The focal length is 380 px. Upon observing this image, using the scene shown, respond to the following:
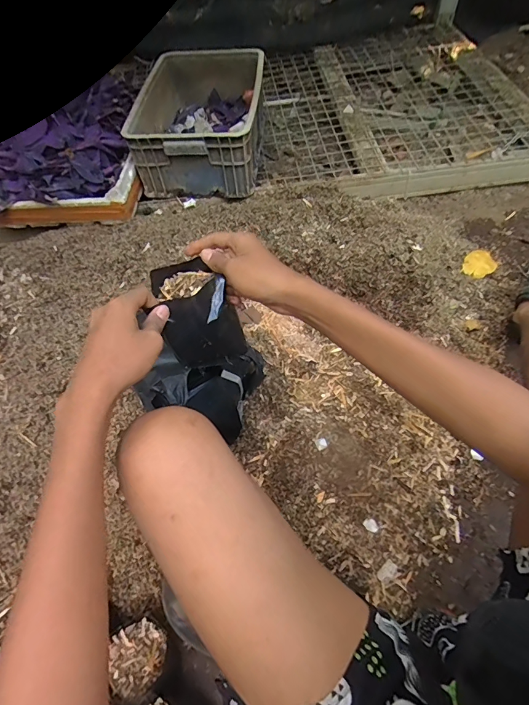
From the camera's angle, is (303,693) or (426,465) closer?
(303,693)

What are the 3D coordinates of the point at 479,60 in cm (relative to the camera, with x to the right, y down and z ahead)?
(99.3, -134.9, 175.3)

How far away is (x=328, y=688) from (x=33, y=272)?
94.3 cm

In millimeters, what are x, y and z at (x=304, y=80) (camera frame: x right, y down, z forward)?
(174, -1195, 1666)

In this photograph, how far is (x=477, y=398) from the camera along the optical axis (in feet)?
0.987

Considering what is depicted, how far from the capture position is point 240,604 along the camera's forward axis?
28.8 centimetres

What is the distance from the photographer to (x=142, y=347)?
33.5 centimetres

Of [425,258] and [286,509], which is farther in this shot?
[425,258]

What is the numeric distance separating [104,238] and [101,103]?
507 millimetres

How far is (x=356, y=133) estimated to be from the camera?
1340mm

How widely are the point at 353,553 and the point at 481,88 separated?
6.268 ft

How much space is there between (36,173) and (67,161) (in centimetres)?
8.7

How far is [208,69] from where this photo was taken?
1.262 metres

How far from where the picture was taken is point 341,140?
4.527 feet

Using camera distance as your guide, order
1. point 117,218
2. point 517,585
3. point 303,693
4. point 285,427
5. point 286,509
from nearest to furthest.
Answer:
point 303,693, point 517,585, point 286,509, point 285,427, point 117,218

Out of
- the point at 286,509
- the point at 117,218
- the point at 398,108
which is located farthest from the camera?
the point at 398,108

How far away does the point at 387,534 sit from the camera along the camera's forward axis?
0.648 m

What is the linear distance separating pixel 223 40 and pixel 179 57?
719mm

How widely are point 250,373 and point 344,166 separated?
3.249 ft

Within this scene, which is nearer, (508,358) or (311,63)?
(508,358)

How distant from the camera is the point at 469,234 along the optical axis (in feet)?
3.778

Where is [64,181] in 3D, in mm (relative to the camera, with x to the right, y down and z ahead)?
(-542, -463, 1029)

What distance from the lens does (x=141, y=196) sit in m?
1.132
